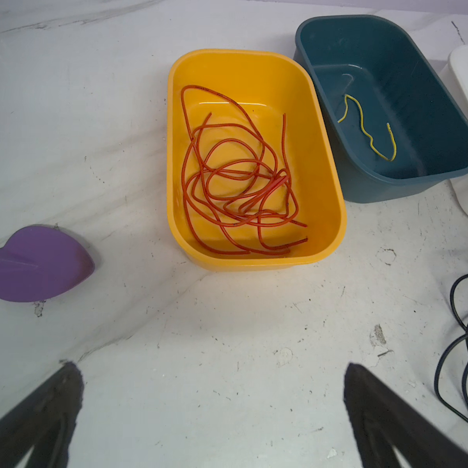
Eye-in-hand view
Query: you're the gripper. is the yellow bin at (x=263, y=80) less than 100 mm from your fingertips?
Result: Nope.
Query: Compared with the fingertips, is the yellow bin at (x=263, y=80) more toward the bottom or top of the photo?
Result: Top.
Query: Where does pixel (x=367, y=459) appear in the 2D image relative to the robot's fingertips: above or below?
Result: Below.
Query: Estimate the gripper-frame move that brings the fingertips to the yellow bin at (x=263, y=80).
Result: 65 mm to the right, then 98 mm up, then 317 mm forward.
